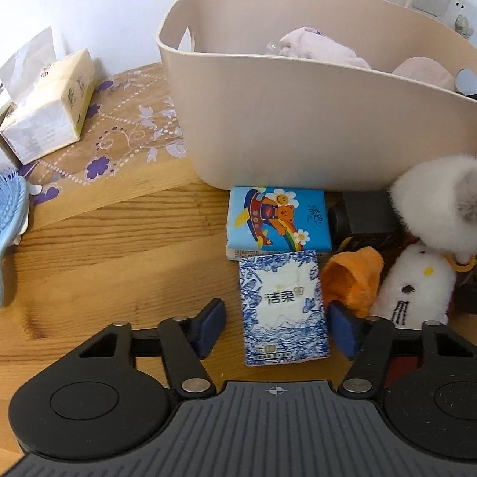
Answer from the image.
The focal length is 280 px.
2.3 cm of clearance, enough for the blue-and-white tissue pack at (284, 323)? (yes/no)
no
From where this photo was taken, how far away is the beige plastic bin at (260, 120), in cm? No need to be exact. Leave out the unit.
13
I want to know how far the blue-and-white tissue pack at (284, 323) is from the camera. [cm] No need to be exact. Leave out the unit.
13
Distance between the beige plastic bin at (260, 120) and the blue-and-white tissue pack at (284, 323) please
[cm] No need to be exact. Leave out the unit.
10
